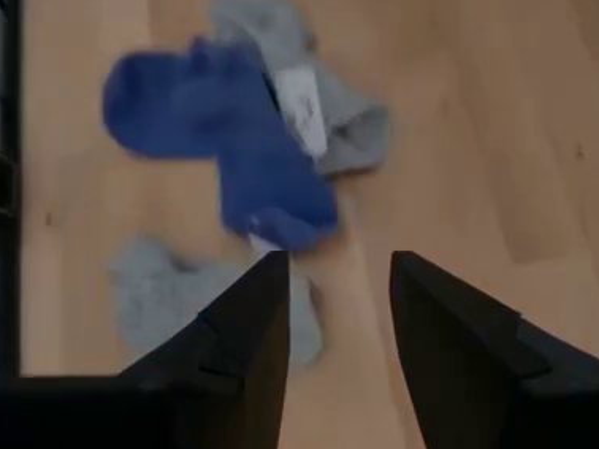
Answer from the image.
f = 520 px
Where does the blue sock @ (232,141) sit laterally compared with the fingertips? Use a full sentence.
The sideways correction needed to align the end effector with the blue sock @ (232,141) is 50 mm left.
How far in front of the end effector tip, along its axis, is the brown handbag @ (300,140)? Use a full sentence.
I don't see the brown handbag anywhere in the frame.
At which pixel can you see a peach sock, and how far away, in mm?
I'd need a view that shows the peach sock, and this one doesn't.
